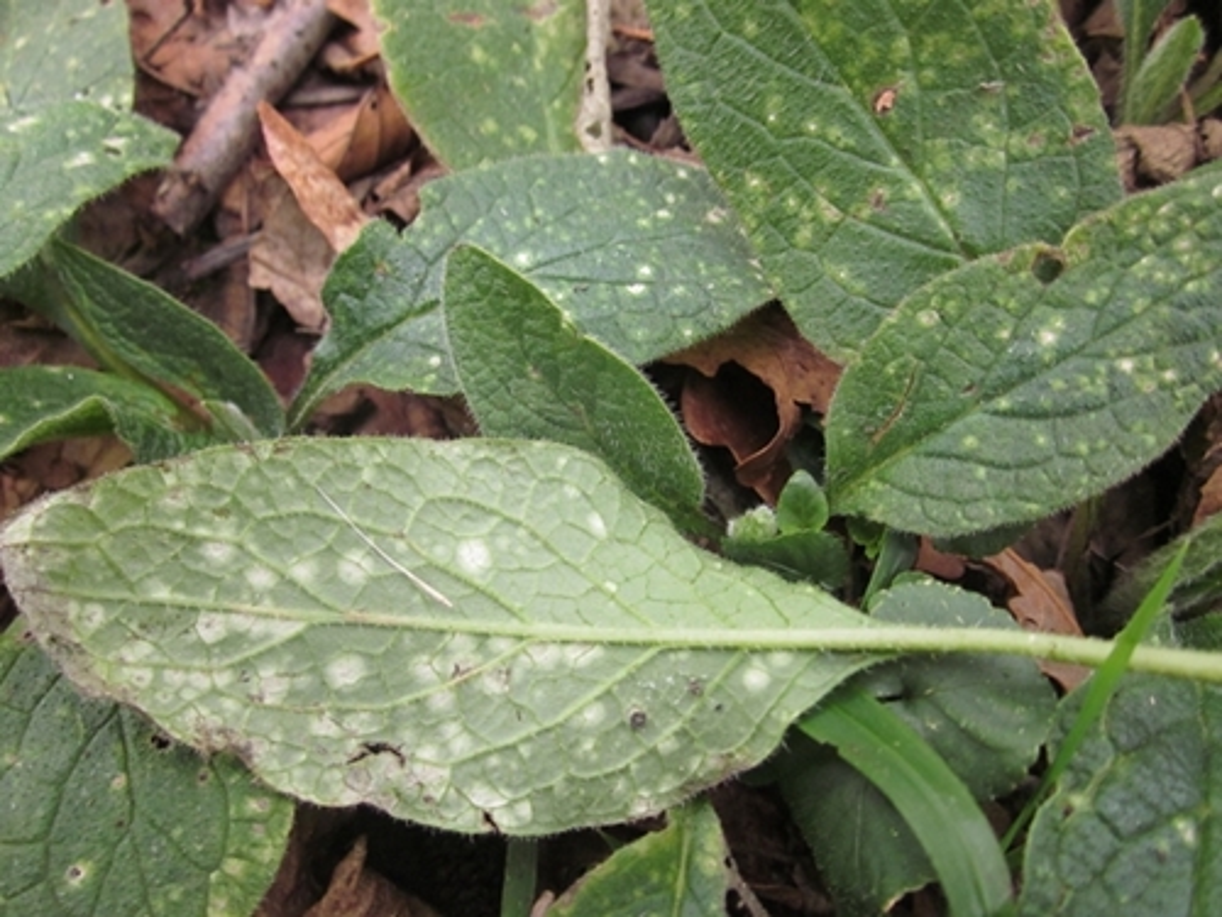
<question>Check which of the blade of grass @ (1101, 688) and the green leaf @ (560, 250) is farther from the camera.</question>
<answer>the green leaf</answer>
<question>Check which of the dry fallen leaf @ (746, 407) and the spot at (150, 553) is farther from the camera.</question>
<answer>the dry fallen leaf @ (746, 407)</answer>
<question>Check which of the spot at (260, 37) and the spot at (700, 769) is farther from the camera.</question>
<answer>the spot at (260, 37)</answer>
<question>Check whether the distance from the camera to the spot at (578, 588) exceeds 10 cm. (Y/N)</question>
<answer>Y</answer>
